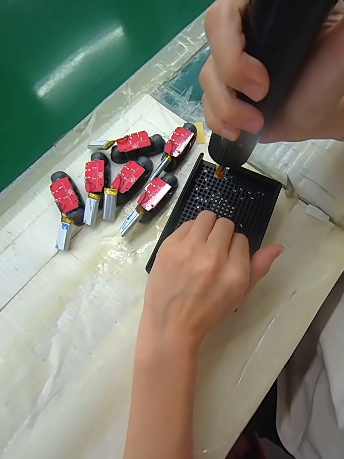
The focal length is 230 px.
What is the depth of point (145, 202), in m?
0.229
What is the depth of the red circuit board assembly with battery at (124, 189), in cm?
24.8
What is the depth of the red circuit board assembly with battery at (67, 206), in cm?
24.1
